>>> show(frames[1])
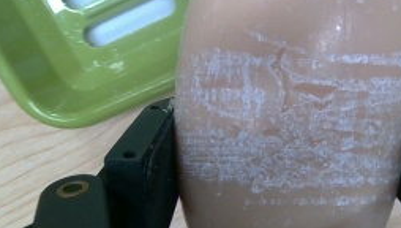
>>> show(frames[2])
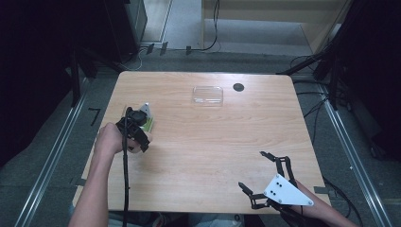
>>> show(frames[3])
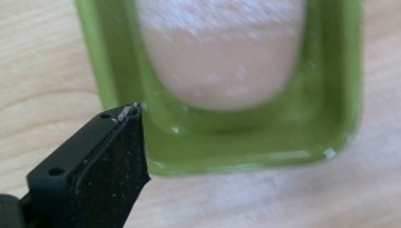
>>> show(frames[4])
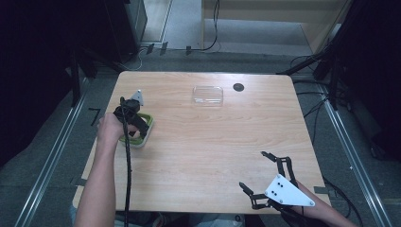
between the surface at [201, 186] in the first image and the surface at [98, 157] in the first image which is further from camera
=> The surface at [98, 157] in the first image.
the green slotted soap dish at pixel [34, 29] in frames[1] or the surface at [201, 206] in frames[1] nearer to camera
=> The surface at [201, 206] in frames[1].
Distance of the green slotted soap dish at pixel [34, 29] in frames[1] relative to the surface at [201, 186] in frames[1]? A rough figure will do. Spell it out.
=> Eleven centimetres.
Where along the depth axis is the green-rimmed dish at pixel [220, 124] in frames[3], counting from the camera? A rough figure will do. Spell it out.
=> Fifteen centimetres.
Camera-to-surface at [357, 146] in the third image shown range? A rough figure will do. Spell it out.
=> Sixteen centimetres.
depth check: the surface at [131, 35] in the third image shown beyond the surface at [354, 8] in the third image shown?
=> Yes.
